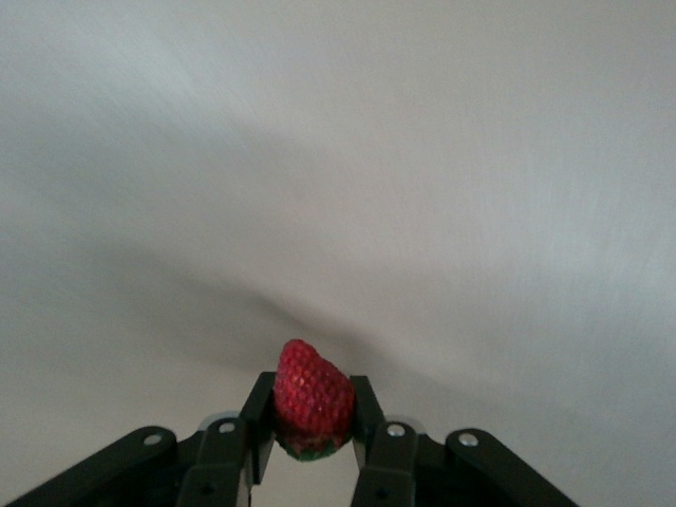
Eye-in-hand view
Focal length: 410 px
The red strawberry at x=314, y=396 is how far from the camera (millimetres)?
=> I'd estimate 131 millimetres.
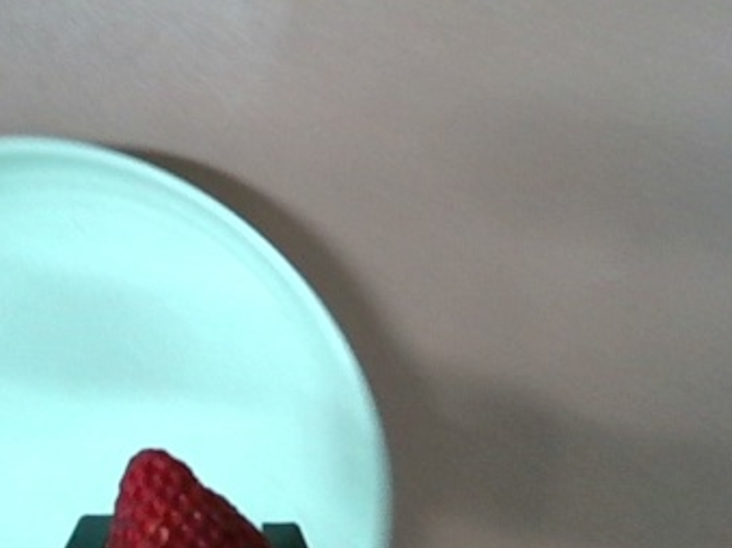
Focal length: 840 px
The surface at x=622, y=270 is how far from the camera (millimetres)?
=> I'd estimate 235 millimetres.
